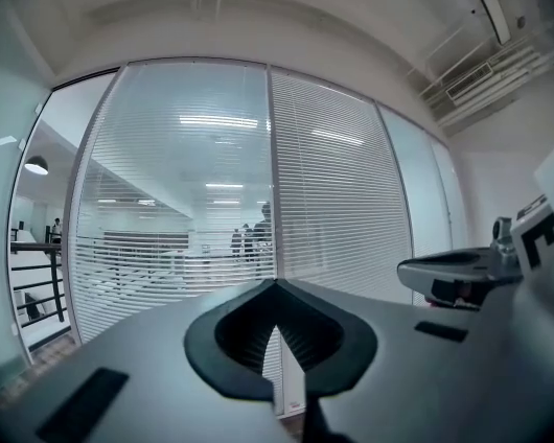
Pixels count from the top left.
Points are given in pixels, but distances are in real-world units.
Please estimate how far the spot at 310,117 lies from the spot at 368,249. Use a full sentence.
The distance separating the spot at 310,117 and the spot at 368,249 is roughly 867 mm.
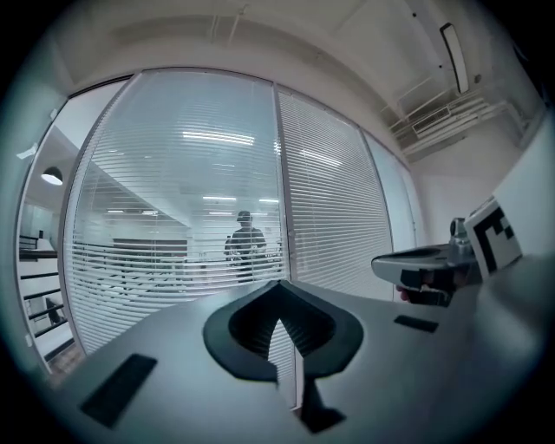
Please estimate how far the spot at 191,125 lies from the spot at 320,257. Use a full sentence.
The distance separating the spot at 191,125 and the spot at 320,257 is roughly 853 mm.
